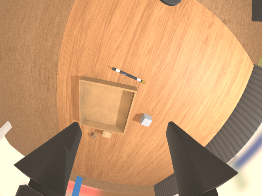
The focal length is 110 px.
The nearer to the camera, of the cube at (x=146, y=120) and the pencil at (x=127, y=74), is the pencil.
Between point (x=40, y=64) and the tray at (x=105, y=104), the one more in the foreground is the tray at (x=105, y=104).
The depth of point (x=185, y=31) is 0.298 meters.
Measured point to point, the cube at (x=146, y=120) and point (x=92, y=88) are 0.255 meters apart.
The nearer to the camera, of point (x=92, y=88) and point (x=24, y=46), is point (x=92, y=88).
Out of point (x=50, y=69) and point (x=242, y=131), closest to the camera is point (x=242, y=131).
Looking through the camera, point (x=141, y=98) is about 0.422 meters away.
